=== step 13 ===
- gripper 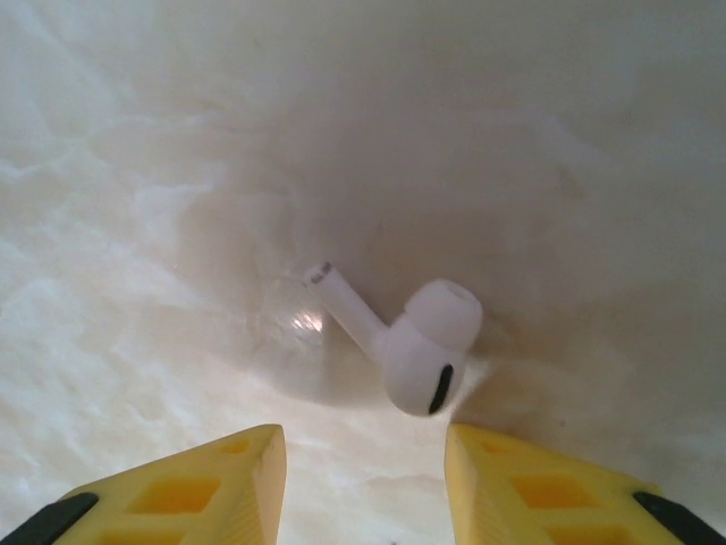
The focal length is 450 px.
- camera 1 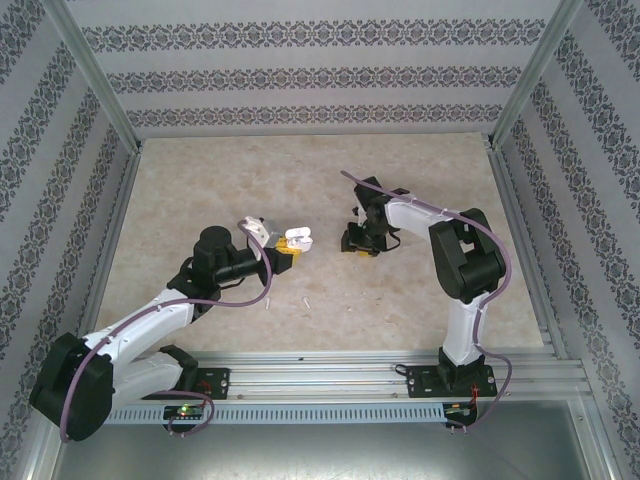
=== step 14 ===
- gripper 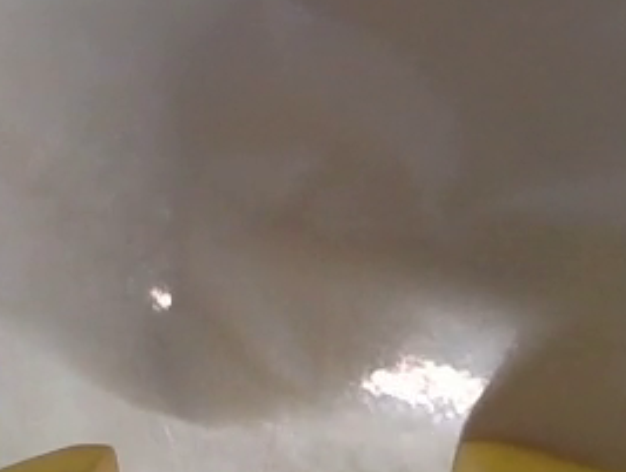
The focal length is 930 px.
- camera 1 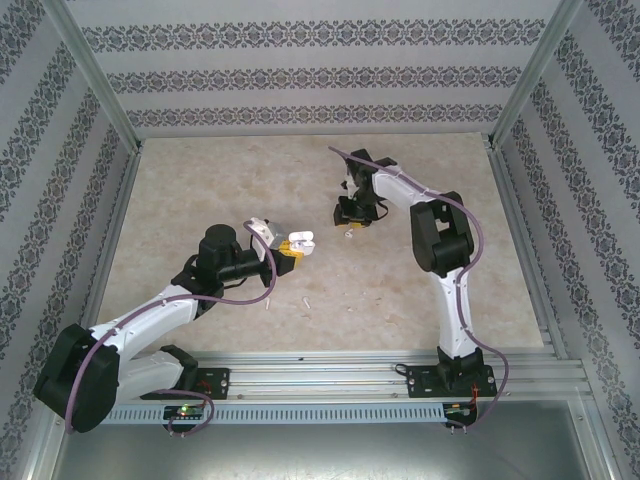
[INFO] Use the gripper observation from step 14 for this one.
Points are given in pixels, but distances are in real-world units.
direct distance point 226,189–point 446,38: 26 mm.
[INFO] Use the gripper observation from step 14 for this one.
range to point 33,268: 99 mm.
